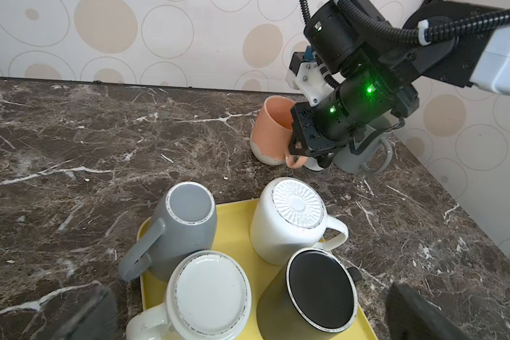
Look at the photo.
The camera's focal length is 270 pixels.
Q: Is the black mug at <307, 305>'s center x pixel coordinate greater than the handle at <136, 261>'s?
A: yes
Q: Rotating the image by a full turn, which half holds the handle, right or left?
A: left
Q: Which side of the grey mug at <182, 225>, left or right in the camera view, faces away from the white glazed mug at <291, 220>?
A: left
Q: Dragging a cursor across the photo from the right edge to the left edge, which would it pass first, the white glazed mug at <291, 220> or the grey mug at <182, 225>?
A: the white glazed mug
